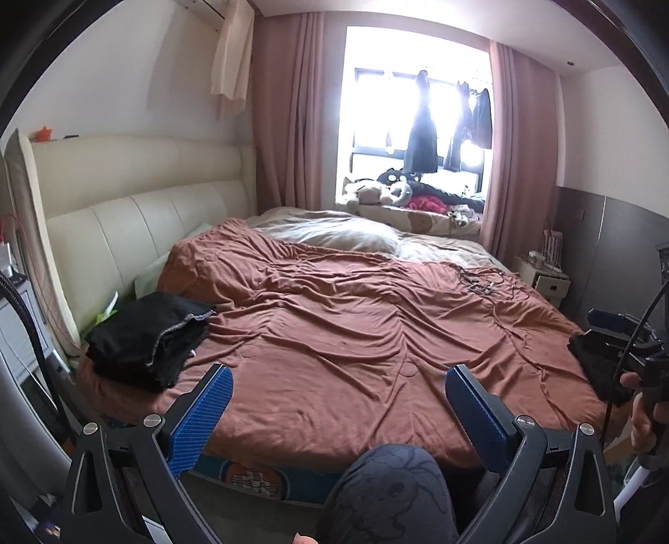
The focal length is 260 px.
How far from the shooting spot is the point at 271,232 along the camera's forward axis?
51.31 inches

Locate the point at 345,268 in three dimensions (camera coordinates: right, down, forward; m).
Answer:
(0.042, -0.090, 1.121)

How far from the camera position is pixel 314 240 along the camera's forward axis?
129.5 cm

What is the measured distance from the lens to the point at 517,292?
37.61 inches

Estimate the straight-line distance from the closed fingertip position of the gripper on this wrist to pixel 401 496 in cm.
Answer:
26.1

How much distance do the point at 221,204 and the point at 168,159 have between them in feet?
1.596

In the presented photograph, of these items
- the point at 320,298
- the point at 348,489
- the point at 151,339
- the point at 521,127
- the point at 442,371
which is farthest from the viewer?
the point at 521,127

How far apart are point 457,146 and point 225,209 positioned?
196.1cm

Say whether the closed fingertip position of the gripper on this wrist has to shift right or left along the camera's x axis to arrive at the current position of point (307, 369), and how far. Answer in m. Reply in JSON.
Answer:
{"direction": "left", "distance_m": 0.067}

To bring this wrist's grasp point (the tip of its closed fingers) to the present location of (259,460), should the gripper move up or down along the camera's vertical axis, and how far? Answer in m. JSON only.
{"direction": "down", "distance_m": 0.264}

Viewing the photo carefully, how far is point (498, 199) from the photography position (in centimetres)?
155.9

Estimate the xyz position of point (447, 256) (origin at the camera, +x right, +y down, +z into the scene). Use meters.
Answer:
(0.641, -0.189, 1.378)

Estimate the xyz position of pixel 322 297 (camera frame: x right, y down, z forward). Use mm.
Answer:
(-48, 26, 866)

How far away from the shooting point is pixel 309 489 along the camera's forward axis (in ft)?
1.396

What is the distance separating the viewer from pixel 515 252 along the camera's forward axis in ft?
5.481

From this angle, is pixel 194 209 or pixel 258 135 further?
pixel 258 135

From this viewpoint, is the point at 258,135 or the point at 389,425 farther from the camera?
the point at 258,135

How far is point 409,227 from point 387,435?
5.485ft

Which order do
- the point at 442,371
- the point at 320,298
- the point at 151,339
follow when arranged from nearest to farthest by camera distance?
the point at 151,339 < the point at 442,371 < the point at 320,298

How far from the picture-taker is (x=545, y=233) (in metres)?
1.511

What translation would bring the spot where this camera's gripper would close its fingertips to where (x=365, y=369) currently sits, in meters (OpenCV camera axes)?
(0.068, 0.150, 0.442)

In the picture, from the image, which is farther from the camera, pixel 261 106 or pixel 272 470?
pixel 261 106

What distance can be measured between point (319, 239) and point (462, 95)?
6.244 feet

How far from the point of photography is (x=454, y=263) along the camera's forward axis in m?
1.189

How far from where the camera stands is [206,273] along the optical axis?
749mm

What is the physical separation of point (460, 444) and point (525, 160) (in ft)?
6.789

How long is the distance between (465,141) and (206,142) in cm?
206.7
